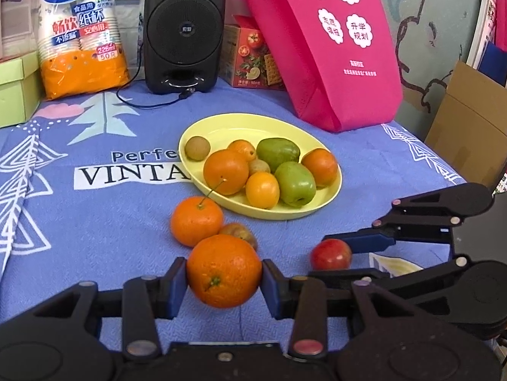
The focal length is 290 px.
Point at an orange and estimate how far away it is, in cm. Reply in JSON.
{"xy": [222, 267], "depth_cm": 13.2}
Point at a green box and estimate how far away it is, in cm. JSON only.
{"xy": [2, 94], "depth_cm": 28.5}
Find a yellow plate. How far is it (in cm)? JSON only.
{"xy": [222, 129], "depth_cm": 36.4}
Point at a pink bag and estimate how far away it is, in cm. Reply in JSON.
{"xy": [315, 6], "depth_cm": 39.9}
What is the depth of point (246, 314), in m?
0.180
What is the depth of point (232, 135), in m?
0.360
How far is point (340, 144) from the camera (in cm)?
39.2
